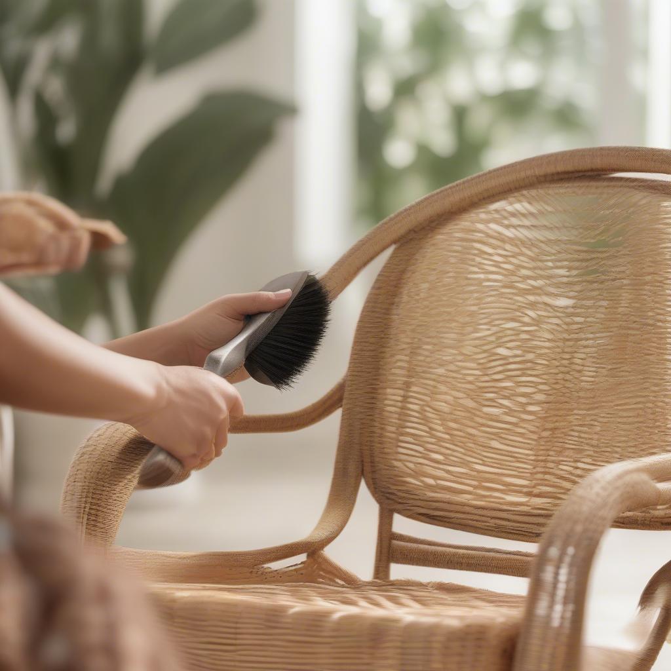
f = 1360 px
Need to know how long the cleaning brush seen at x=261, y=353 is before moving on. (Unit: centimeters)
Around 25.0 cm, longest side.
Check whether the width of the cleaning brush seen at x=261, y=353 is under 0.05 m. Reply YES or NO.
NO
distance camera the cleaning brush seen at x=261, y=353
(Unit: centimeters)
It's roughly 125.9 cm from the lens.
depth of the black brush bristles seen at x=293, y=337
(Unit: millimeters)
Roughly 1276 mm from the viewpoint.
